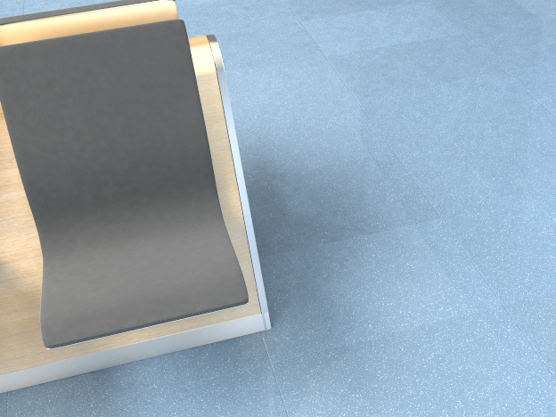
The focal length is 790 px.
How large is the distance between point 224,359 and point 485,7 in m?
2.87

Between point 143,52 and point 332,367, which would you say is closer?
point 143,52

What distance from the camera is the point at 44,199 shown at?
2.13 m

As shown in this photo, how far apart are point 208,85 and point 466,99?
65.3 inches

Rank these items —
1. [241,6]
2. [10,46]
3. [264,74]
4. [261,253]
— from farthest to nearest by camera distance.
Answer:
[241,6] > [264,74] > [261,253] > [10,46]

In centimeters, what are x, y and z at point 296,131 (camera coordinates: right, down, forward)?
(8, -33, 338)

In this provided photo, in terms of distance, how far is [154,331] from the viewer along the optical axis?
7.65 feet

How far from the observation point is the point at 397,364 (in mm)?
2225

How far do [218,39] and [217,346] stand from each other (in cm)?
231

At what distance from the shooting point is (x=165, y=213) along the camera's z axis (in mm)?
2214

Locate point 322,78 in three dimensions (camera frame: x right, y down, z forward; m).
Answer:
(0.22, -0.61, 3.77)

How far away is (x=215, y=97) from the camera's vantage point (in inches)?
86.9

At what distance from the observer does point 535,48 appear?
3.86m

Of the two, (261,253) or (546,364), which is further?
(261,253)

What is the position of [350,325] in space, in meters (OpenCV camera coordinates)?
(0.22, 0.36, 2.38)

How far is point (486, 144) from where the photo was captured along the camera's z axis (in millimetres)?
3163

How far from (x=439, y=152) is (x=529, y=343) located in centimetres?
109

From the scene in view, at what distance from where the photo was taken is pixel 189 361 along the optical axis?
7.60ft

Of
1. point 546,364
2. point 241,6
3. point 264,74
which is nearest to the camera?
point 546,364

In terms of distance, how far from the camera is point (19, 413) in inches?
87.2

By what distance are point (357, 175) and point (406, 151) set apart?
10.1 inches

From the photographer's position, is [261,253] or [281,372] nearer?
[281,372]

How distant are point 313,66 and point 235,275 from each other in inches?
83.7
